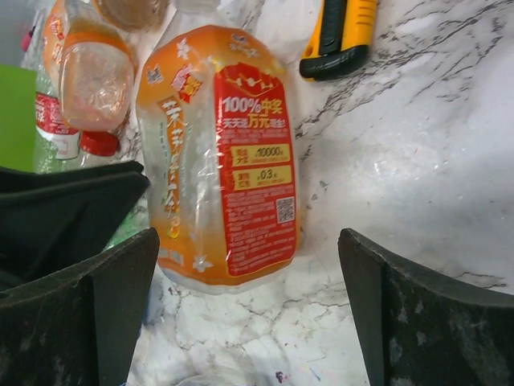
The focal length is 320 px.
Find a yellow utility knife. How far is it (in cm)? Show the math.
Position in the image: (338, 47)
Endpoints: (313, 33), (370, 46)
Size in the image = √((370 - 313)² + (46 - 33)²) = 58 px
True size ≈ 3.2 cm
Depth = focal length · true size / size in the image = 320 · 3.2 / 58 = 17.7 cm
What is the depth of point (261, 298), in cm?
24.5
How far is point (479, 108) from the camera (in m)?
0.139
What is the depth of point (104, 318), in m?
0.099
